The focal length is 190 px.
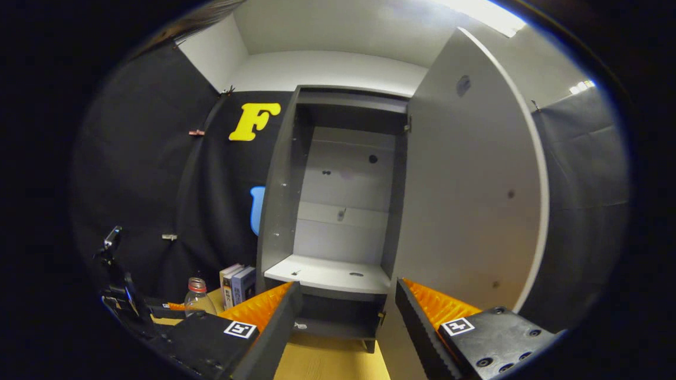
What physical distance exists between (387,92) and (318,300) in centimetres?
87.9

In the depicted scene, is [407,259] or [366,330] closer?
[407,259]

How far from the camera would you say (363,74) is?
1236mm

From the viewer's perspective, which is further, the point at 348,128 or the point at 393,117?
the point at 348,128

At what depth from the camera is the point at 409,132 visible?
0.48 metres

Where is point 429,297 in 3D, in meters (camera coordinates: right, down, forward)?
(0.060, 0.081, 0.096)

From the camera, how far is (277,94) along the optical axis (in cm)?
104.9

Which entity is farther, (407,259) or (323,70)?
(323,70)

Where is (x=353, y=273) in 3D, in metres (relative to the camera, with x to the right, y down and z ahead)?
(0.043, 0.286, 0.518)

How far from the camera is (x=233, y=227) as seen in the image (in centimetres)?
87.4

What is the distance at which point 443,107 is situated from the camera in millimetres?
283

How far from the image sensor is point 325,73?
1.21m

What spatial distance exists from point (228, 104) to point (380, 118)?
3.501ft

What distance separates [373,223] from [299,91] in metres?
0.58

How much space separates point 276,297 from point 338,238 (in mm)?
577

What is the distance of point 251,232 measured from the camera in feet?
2.88

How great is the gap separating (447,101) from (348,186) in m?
0.51

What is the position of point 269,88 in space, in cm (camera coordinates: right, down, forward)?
(-50.7, -83.6, 112.8)

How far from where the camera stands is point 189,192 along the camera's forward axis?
87.4 centimetres

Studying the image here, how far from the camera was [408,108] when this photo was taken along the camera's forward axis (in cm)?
50.0

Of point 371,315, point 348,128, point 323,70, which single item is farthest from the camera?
point 323,70

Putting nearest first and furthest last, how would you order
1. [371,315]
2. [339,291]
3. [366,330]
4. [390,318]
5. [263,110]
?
[390,318]
[366,330]
[371,315]
[339,291]
[263,110]

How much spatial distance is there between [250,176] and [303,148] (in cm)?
43.3
